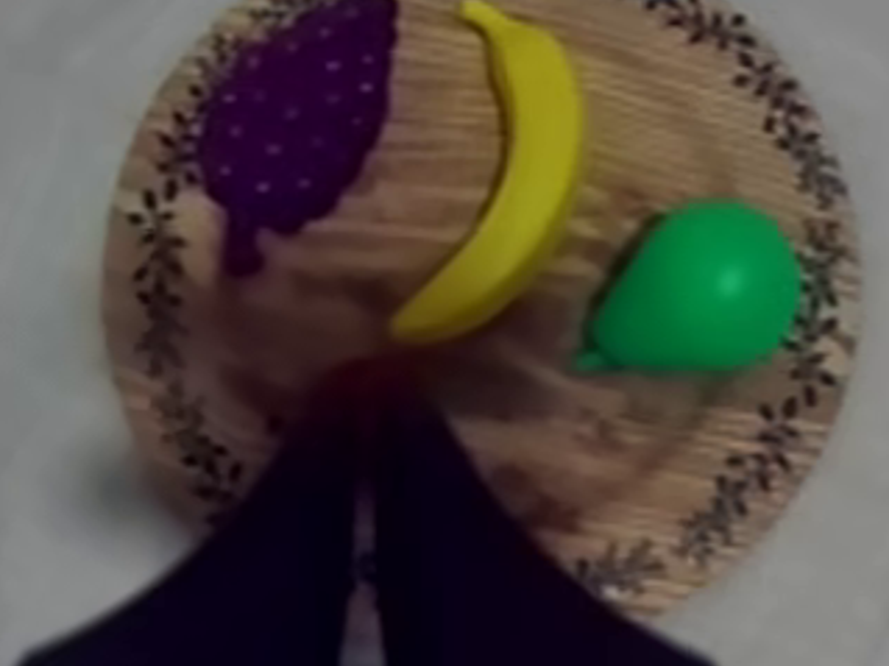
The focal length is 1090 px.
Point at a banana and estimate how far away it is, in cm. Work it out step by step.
Location: (503, 254)
Endpoints: (467, 331), (534, 26)
Size in pixels = √((534 - 467)² + (331 - 26)²) = 312 px
True size ≈ 12.6 cm
Depth = focal length · true size / size in pixels = 1090 · 12.6 / 312 = 44.0 cm
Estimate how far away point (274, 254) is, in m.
0.437
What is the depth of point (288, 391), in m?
0.421
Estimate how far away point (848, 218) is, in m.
0.425
